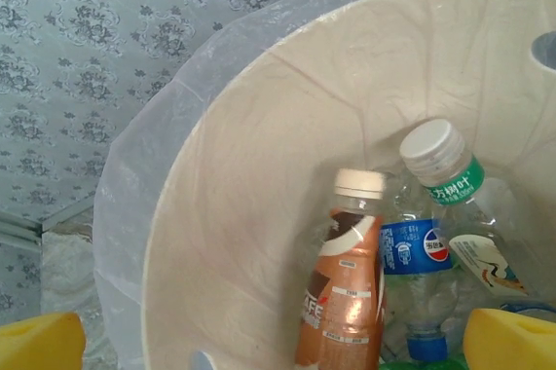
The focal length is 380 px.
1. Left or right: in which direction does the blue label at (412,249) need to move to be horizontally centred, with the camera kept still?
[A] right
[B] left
[B] left
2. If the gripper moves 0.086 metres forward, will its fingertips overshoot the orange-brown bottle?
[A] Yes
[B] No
[B] No
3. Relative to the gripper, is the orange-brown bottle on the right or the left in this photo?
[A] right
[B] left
[A] right
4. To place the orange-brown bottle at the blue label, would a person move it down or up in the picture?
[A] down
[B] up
[B] up
